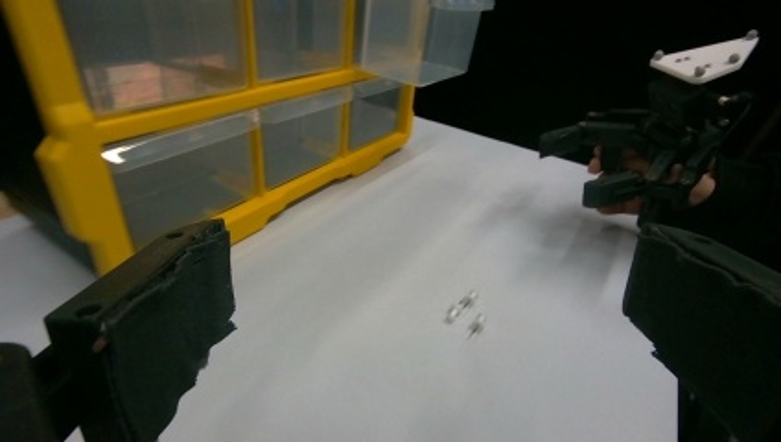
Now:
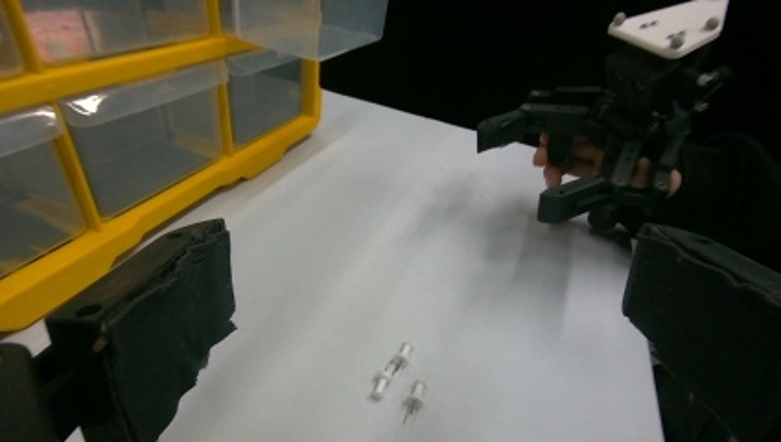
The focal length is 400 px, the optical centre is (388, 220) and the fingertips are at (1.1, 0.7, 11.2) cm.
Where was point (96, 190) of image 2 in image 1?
[267, 168]
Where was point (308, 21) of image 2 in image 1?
[410, 58]
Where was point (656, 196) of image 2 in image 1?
[681, 189]
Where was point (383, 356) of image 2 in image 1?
[455, 298]
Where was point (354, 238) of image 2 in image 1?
[435, 222]
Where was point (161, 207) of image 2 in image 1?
[297, 187]
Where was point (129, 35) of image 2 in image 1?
[290, 68]
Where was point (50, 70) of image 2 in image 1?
[258, 87]
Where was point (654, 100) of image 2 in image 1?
[688, 118]
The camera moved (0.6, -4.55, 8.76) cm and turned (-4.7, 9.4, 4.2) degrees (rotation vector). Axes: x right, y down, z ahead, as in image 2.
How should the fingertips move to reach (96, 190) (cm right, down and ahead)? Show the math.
Match in image 1: (267, 168)
Lens distortion: small
With the camera's turn undone = (267, 168) rotated by (4.7, -9.4, -4.2) degrees = (183, 142)
Parallax in x = 183 - 96 = 87 px
Pixels from centre = 183 - 388 = -205 px
Depth = (focal length * move right - pixels from centre * move ahead) / parallax = (400 * 0.6 - (-205) * 8.76) / 87 = (240 - (-1795.8)) / 87 = 2035.8 / 87 = 23.4 cm
Right of the camera: about -17.3 cm
Down from the camera: about -1.8 cm
Offset = (right, down, depth) - fingertips = (-17.3, -1.8, 23.4) - (1.1, 0.7, 11.2) = (-18.4, -2.5, 12.2) cm
Is that point where the fingertips would close? no
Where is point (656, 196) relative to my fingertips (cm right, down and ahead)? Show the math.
Match in image 1: (681, 189)
Lens distortion: small
With the camera's turn undone = (681, 189) rotated by (4.7, -9.4, -4.2) degrees = (589, 143)
Parallax in x = 589 - 656 = -67 px
Pixels from centre = 589 - 388 = 201 px
Depth = (focal length * move right - pixels from centre * move ahead) / parallax = (400 * 0.6 - 201 * 8.76) / (-67) = (240 - 1760.76) / (-67) = -1520.76 / (-67) = 22.7 cm
Right of the camera: about 15.4 cm
Down from the camera: about -1.4 cm
Offset = (right, down, depth) - fingertips = (15.4, -1.4, 22.7) - (1.1, 0.7, 11.2) = (14.3, -2.1, 11.5) cm
Is that point where the fingertips would close? no
